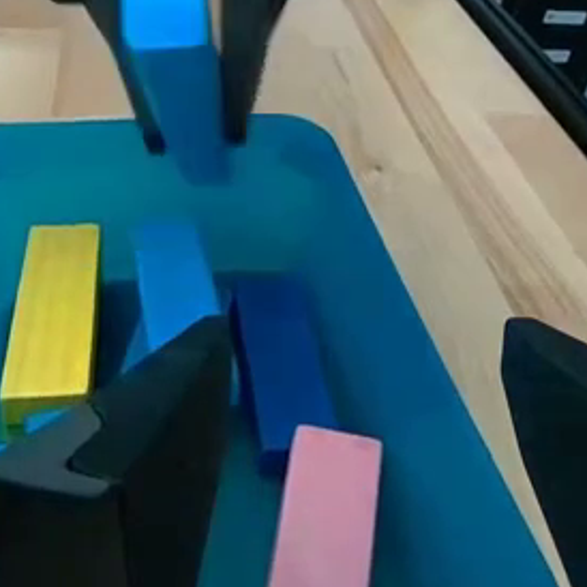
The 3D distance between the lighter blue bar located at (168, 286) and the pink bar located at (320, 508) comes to 7.9 centimetres.
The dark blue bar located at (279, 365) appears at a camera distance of 22.5 centimetres.
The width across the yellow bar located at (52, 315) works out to 2.3 centimetres.
